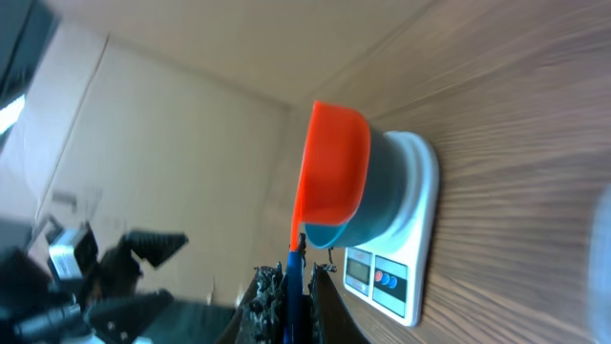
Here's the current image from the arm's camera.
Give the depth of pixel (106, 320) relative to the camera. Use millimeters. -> ~321 millimeters
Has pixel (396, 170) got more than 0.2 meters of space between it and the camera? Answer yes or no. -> Yes
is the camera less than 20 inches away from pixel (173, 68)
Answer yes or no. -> No
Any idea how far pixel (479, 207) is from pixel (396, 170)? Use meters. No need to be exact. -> ~0.09 meters
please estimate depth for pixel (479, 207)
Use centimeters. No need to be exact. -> ~29 centimeters
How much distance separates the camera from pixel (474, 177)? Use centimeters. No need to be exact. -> ~31 centimeters
